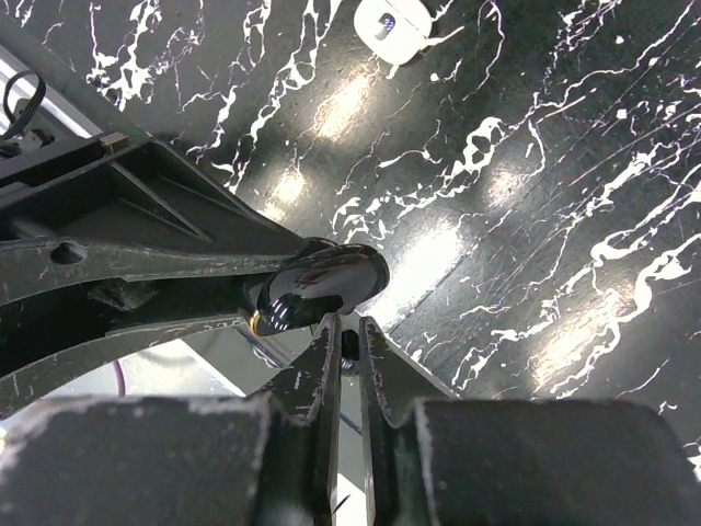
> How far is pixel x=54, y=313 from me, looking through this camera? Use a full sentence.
Pixel x=54, y=313 sits 16.5 cm from the camera.
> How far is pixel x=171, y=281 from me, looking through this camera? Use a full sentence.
Pixel x=171, y=281 sits 18.6 cm from the camera.
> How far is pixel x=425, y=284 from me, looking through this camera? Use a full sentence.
Pixel x=425, y=284 sits 37.7 cm from the camera.
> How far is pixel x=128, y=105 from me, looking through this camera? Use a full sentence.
Pixel x=128, y=105 sits 40.2 cm from the camera.
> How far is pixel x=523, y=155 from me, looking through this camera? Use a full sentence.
Pixel x=523, y=155 sits 32.7 cm from the camera.
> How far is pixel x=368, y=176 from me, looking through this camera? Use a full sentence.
Pixel x=368, y=176 sits 36.3 cm from the camera.
